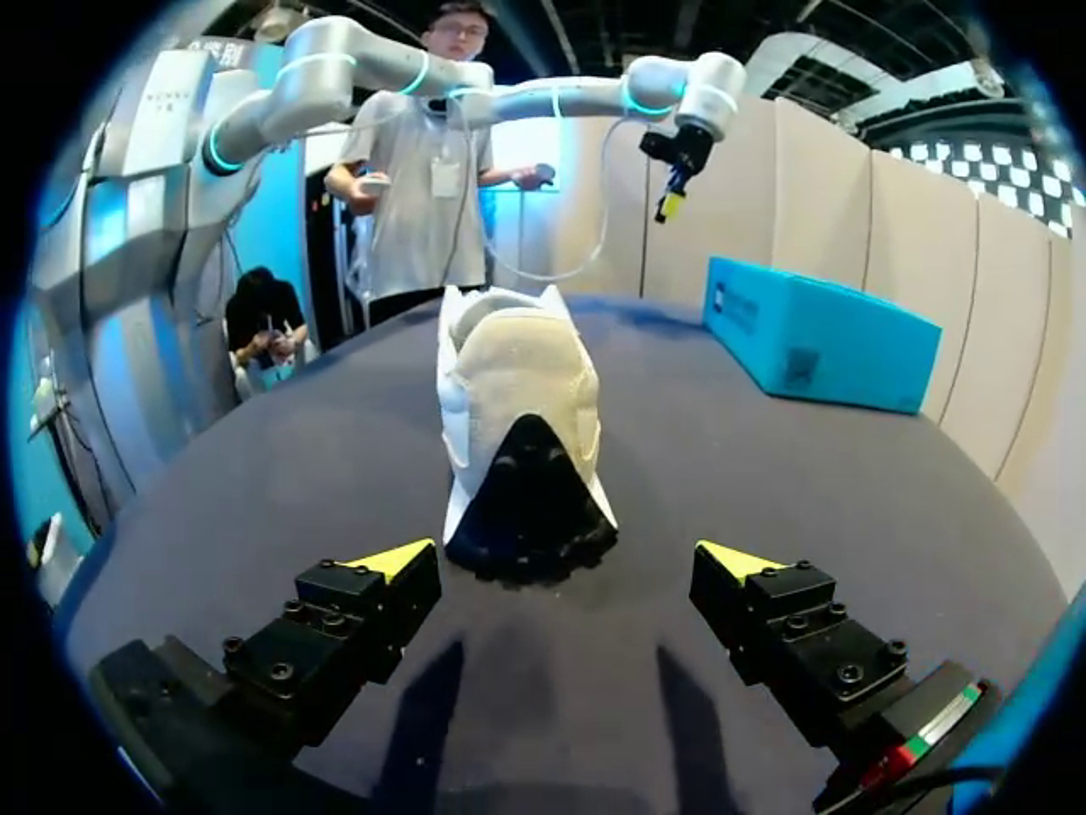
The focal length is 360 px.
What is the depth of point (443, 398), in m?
0.15
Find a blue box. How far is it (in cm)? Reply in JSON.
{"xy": [817, 340], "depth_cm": 33.0}
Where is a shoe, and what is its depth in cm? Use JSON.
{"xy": [518, 382], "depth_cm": 13.4}
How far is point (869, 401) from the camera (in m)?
0.35
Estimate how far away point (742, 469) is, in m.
0.25
